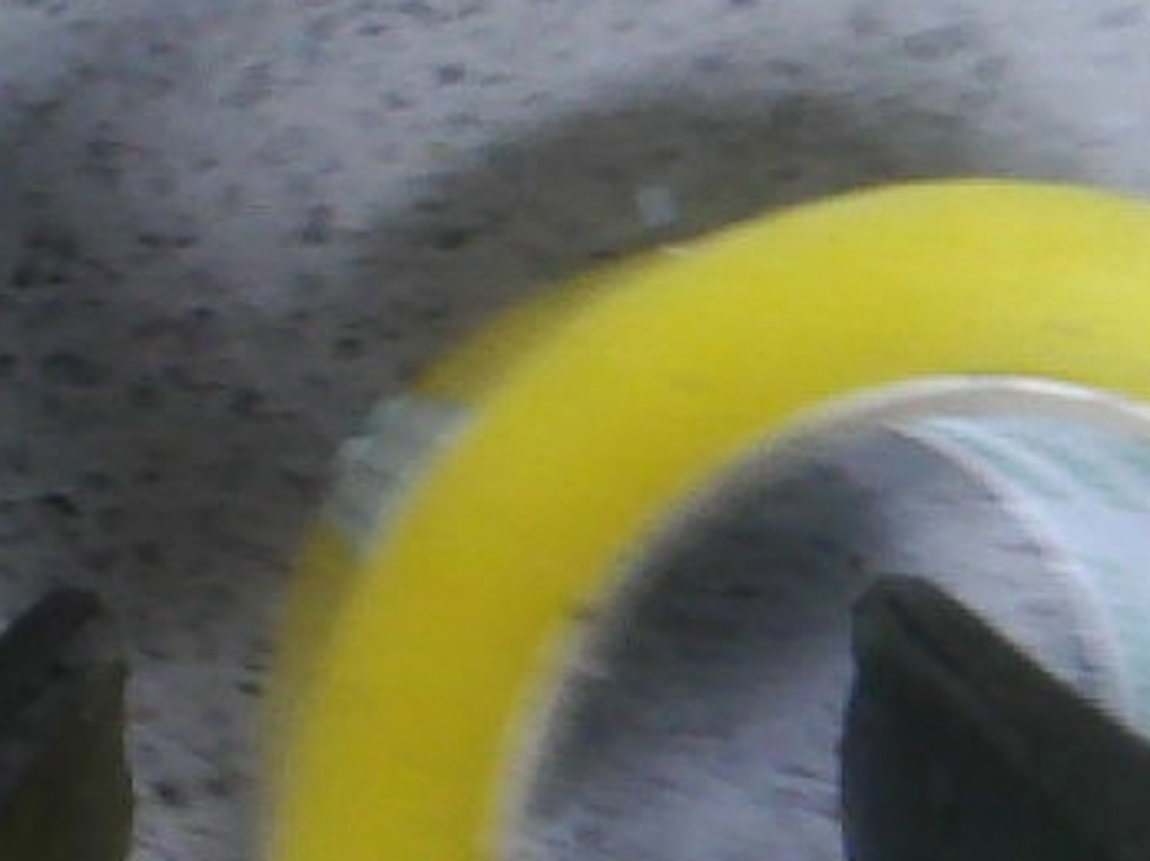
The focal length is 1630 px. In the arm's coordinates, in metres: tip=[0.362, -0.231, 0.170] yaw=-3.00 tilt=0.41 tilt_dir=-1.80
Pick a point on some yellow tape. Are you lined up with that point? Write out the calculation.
Yellow tape: at (611, 395)
Going straight down, the gripper lands at: (476, 774)
Gap right in the picture ≈ 0.009 m
Gap up in the picture ≈ 0.027 m
Picture right, in the arm's axes = (cos(yaw), sin(yaw)) = (cos(-3.00), sin(-3.00)) = (-0.990, -0.141)
Picture up, in the arm's axes = (-sin(yaw), cos(yaw)) = (0.141, -0.990)
Move = gap right × picture right + gap up × picture up = 0.009 × (-0.990, -0.141) + 0.027 × (0.141, -0.990) = (-0.005, -0.028) m
Target = tip + move = (0.362, -0.231) + (-0.005, -0.028) = (0.357, -0.259) m
Length of the move = √((-0.005)² + (-0.028)²) = 0.028 m
Lined up (within 0.02 m)? 0.028 ≥ 0.02, so no
